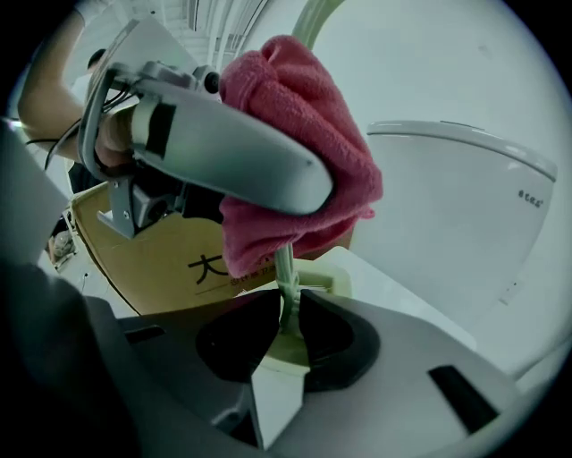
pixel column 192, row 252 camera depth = 0.262m.
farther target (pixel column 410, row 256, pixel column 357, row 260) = Pixel column 357, row 260.
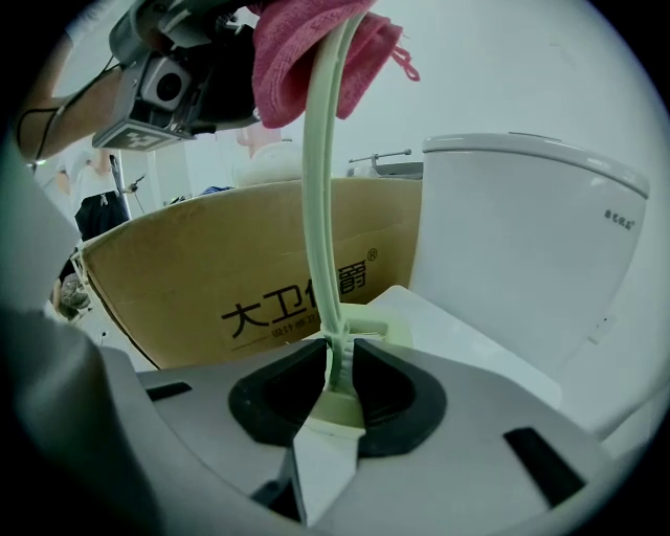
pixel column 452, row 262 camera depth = 0.251m.
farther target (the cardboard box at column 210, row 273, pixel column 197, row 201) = The cardboard box at column 210, row 273.
